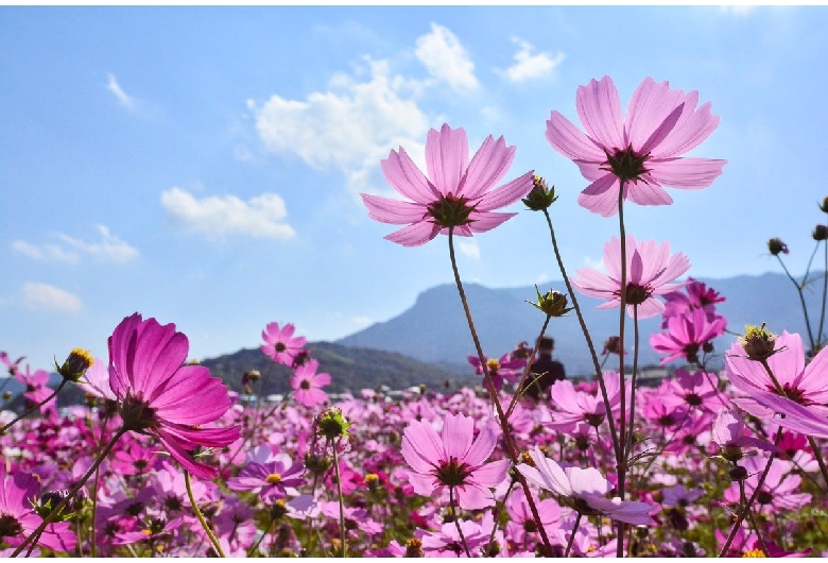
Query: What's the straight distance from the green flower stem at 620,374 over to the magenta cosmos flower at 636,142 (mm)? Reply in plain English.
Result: It comes to 98 mm.
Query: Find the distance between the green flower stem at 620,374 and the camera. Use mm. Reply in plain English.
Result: Maybe 291 mm.
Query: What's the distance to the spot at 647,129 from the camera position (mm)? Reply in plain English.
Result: Approximately 303 mm.
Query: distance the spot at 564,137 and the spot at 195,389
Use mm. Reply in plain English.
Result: Straight line: 181 mm.
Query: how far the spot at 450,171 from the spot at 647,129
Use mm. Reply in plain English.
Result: The distance is about 84 mm.
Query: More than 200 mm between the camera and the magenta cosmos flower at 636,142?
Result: Yep.
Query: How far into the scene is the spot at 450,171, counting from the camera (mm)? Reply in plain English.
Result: That's 316 mm.
